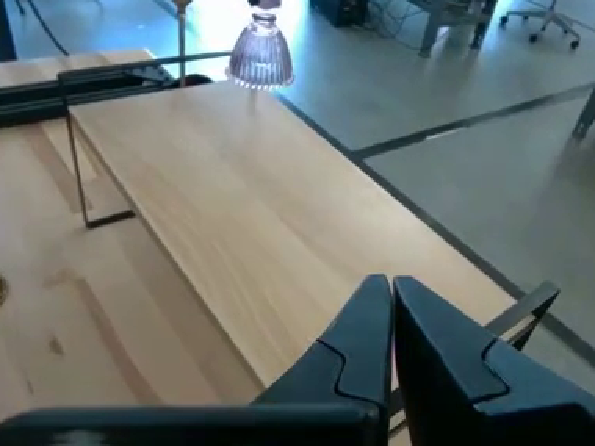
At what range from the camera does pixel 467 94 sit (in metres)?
2.98

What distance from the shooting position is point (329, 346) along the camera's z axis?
7.3 cm

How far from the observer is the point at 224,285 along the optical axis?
0.35 m

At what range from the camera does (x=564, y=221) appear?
214.2 cm

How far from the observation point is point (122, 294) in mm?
519

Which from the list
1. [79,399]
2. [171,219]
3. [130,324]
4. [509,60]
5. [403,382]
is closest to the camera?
[403,382]

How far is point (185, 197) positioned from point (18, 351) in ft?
0.67

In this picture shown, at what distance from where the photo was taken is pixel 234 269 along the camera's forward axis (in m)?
0.36

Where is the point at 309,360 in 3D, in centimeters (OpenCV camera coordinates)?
(0.2, 1.9, 7.0)

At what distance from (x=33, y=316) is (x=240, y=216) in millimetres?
228

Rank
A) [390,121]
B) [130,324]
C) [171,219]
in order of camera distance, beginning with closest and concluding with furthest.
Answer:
1. [171,219]
2. [130,324]
3. [390,121]

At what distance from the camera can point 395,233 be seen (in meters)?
0.41

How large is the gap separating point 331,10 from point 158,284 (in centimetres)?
334.8

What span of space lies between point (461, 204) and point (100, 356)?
1917 mm

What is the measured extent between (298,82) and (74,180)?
7.623 feet

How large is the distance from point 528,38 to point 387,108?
2.05 metres

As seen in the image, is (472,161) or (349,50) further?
(349,50)

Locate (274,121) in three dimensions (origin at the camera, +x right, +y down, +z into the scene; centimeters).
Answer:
(-2.2, -10.4, 52.5)

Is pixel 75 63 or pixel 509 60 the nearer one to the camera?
pixel 75 63

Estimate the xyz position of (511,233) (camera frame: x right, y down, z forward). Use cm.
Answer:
(88.9, 4.5, 203.4)

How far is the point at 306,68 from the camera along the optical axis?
2978mm

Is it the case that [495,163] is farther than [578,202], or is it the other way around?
[495,163]

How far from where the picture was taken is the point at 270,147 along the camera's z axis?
0.49 metres
